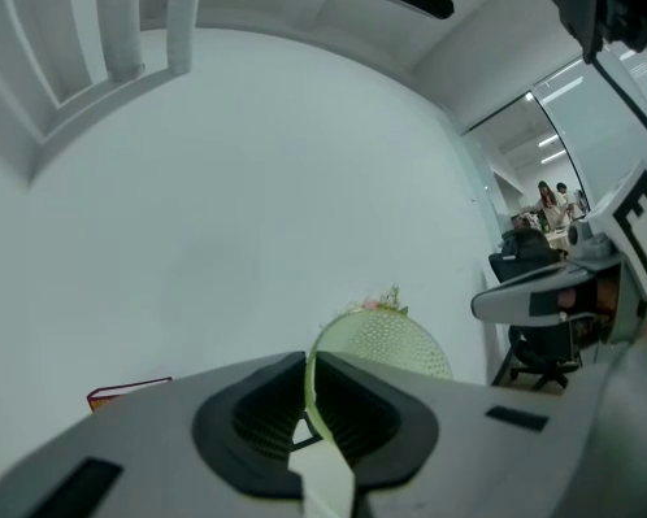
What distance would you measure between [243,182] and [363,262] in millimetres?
434

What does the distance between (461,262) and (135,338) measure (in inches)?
53.26

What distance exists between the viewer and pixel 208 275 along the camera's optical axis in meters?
0.410

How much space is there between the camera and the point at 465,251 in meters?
1.027

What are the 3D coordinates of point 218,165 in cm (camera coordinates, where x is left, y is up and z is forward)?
(28.8, 26.1, 46.9)

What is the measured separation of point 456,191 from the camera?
3.798 feet

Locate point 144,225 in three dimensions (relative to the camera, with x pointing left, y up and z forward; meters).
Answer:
(0.421, 0.080, 0.356)

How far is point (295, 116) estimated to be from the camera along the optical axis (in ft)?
2.086

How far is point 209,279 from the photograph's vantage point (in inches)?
16.12

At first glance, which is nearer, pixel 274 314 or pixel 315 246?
pixel 274 314

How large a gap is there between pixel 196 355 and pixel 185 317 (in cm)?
8.9

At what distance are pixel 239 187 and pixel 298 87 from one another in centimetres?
60.3

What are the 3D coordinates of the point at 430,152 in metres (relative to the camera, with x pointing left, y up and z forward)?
(-0.708, 0.691, 1.110)

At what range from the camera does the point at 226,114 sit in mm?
507

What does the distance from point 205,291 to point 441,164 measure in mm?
1479

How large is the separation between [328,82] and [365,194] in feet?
2.211

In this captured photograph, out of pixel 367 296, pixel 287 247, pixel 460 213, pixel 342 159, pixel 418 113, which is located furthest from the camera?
pixel 418 113

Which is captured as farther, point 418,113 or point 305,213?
point 418,113

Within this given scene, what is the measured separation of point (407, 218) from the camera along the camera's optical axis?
31.31 inches

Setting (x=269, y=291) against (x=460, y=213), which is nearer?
(x=269, y=291)

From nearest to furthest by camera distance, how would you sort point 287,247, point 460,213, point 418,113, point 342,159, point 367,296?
point 287,247 → point 367,296 → point 342,159 → point 460,213 → point 418,113

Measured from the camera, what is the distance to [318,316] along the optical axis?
0.516 m

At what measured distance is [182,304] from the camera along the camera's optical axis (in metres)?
0.370
